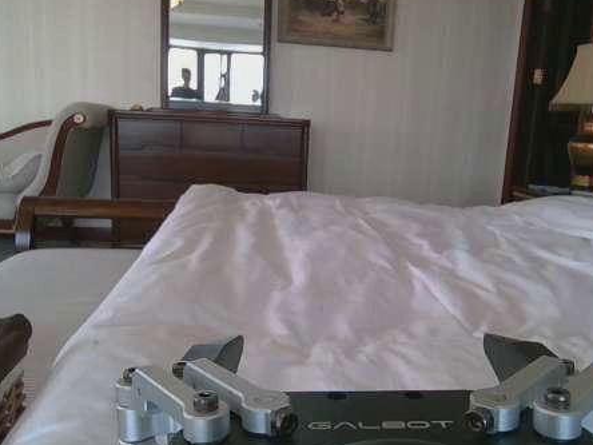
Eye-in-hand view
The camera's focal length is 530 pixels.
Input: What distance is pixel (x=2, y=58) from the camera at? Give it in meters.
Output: 3.398 meters.
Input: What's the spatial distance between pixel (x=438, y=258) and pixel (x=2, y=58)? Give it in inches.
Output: About 132.2 inches, straight-line.
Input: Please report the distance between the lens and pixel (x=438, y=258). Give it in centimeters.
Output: Looks like 101.6 centimeters.
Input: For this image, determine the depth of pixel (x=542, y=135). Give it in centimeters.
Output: Around 366.3 centimeters.
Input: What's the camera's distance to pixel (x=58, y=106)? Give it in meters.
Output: Approximately 3.488 meters.
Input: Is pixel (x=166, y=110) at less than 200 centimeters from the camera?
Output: no
